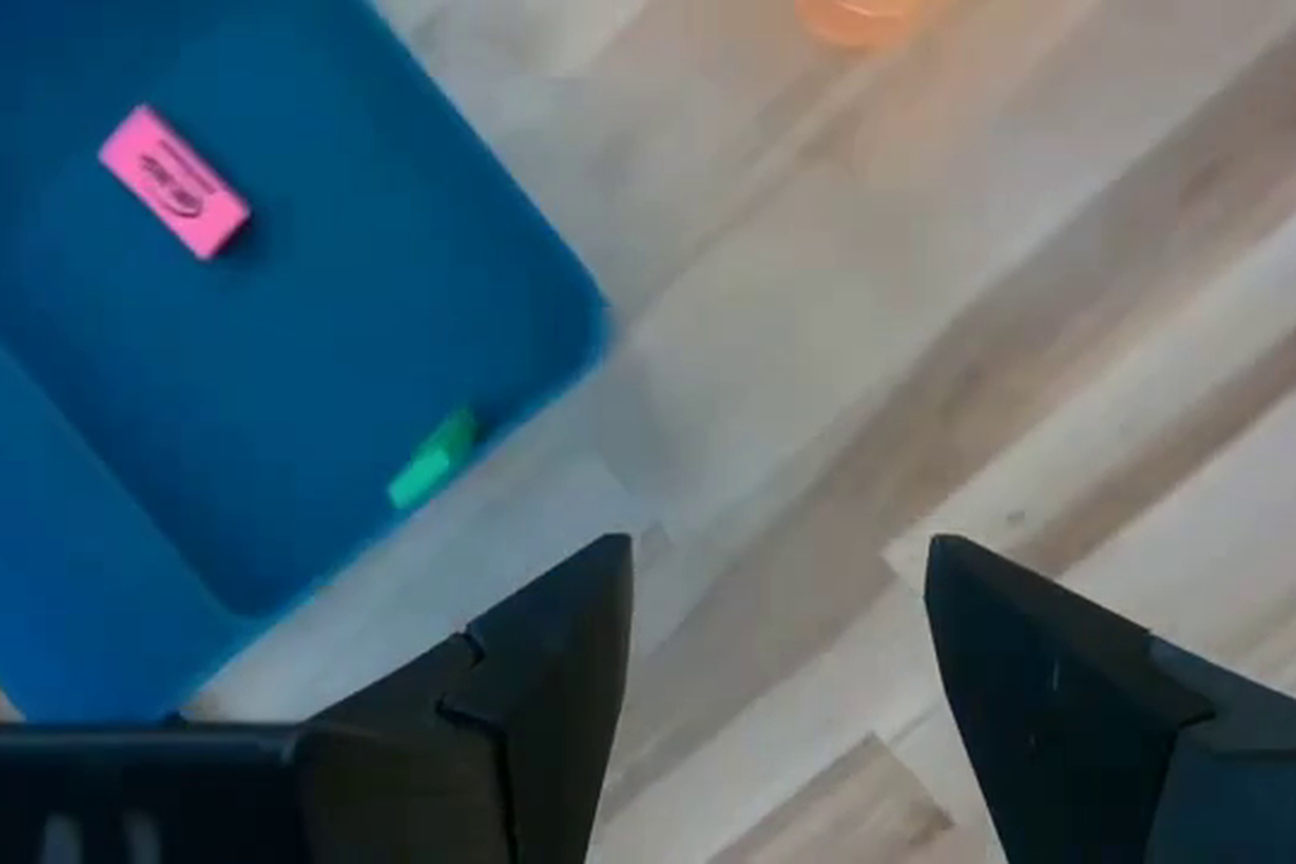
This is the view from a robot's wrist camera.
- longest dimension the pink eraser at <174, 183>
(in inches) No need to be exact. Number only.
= 2
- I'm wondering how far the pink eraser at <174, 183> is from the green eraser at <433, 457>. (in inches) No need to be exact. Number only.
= 5
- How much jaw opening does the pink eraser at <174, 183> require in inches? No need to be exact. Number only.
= 1
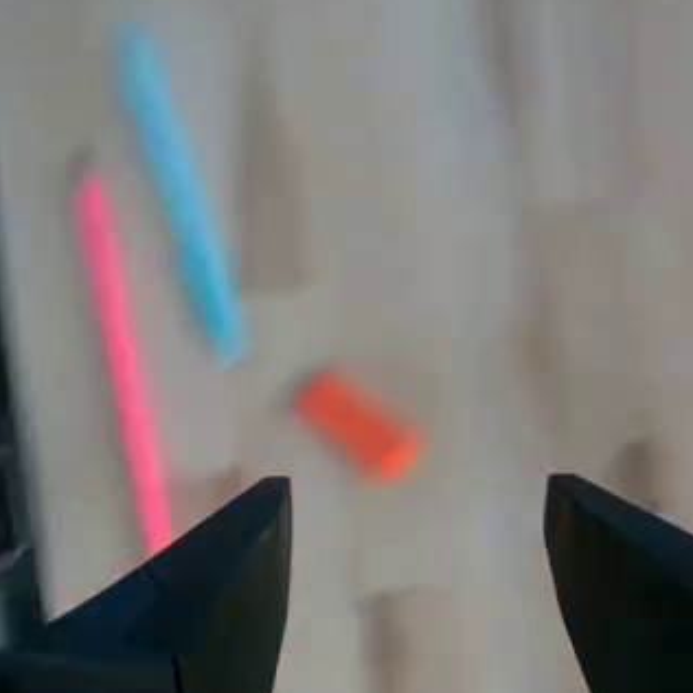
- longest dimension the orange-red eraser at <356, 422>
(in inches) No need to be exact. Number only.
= 2
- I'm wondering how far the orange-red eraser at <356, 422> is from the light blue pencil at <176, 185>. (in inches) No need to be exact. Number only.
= 5
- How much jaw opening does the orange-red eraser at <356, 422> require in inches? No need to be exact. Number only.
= 1
